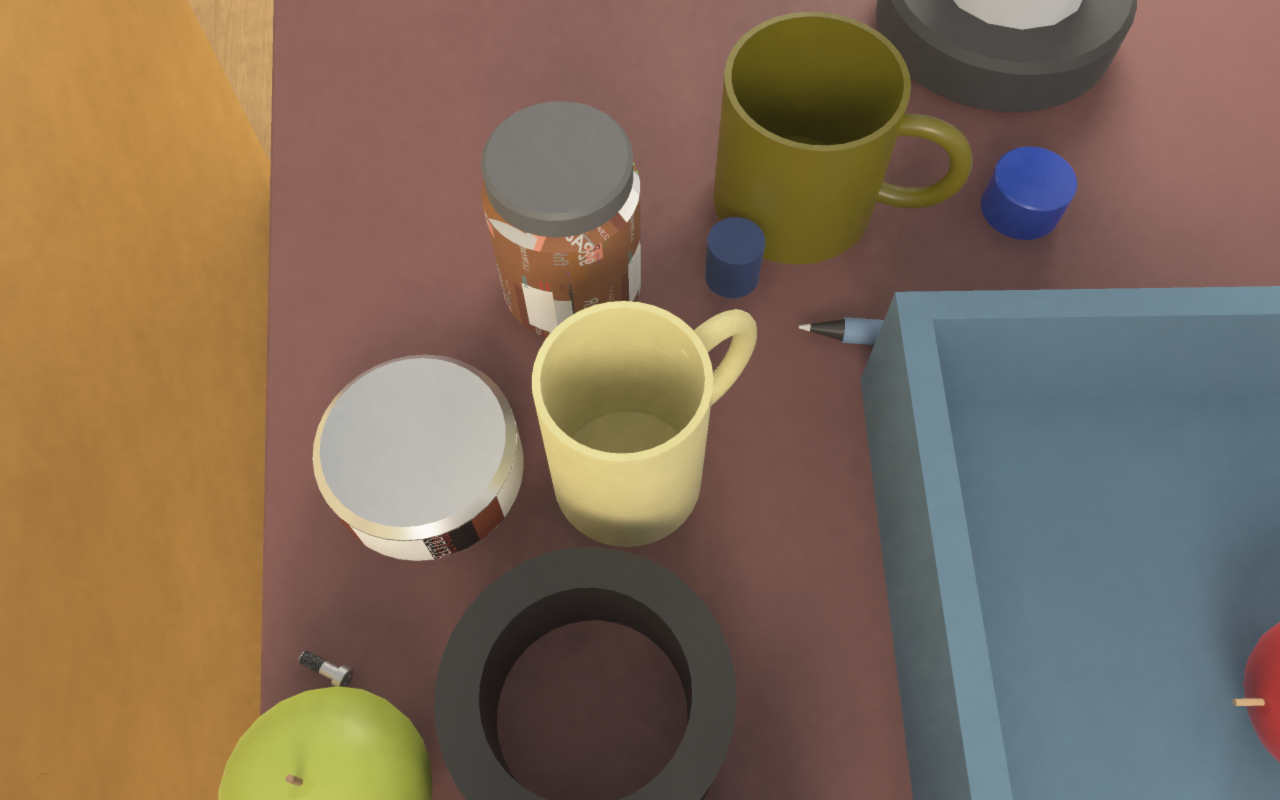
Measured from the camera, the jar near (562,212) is 39.5 cm away.
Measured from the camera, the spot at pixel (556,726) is 40.1 cm away.
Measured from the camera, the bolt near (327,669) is 40.4 cm away.
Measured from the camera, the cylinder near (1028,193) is 48.6 cm away.
